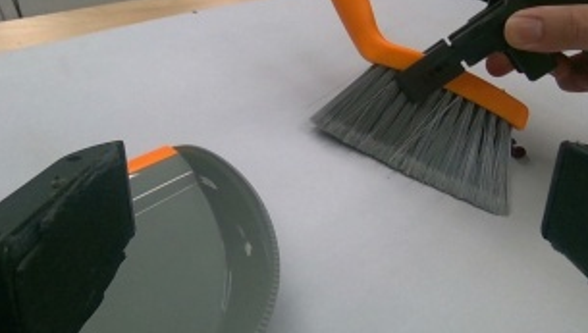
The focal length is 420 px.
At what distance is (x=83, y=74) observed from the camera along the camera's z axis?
0.327 meters

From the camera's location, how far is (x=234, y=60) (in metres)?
0.372

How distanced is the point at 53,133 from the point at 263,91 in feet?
0.508

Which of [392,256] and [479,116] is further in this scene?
[479,116]

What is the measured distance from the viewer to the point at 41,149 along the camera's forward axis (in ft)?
0.846

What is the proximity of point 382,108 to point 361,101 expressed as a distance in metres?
0.016

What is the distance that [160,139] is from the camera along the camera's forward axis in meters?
0.280

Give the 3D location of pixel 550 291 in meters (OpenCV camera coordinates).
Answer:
(0.139, 0.068, 0.229)

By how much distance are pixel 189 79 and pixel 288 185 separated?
139 mm

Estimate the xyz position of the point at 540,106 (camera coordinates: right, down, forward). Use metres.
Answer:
(0.228, -0.055, 0.383)

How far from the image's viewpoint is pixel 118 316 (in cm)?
18.7

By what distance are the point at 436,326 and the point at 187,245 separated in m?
0.130

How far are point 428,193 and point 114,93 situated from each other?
0.780ft

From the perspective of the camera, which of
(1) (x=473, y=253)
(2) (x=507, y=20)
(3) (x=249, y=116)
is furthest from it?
(3) (x=249, y=116)

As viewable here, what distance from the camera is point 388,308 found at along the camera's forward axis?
8.24 inches

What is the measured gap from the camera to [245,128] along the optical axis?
301 millimetres

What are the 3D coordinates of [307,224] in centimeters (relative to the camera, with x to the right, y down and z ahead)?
(0.8, 3.3, 24.3)

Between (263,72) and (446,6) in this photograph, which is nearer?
(263,72)

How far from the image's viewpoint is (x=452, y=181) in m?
0.277

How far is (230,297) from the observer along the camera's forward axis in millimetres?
199

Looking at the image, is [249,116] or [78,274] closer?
[78,274]

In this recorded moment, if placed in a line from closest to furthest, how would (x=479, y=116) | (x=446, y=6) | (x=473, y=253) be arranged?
(x=473, y=253) < (x=479, y=116) < (x=446, y=6)

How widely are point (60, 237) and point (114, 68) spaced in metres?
0.306
